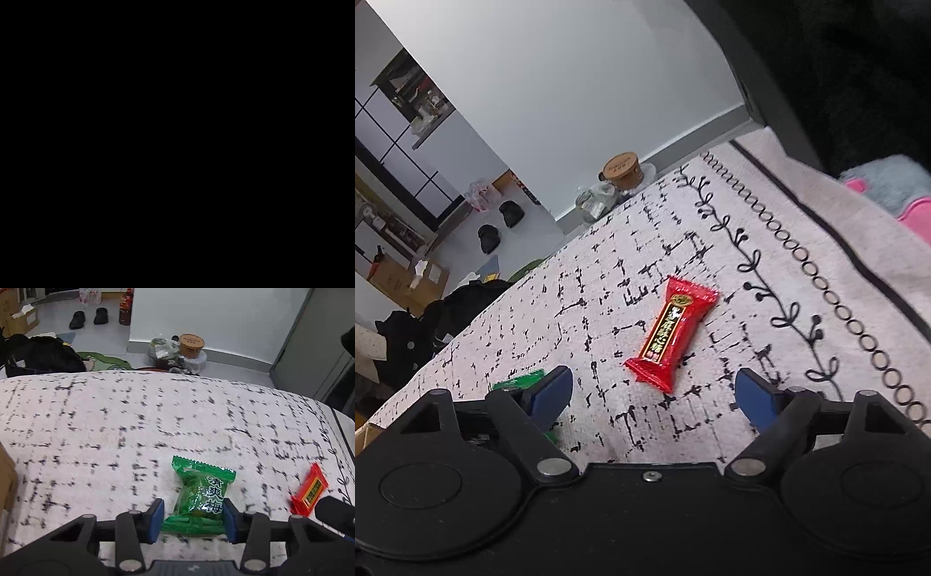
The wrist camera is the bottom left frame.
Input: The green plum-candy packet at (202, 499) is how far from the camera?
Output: Around 0.142 meters.
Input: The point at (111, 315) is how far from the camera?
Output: Around 1.541 meters.
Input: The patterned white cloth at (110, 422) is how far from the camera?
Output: Around 0.222 meters.
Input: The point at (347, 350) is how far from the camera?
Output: Around 0.399 meters.
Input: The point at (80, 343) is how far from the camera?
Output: Around 1.211 meters.
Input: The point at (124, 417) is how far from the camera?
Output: Around 0.228 meters.
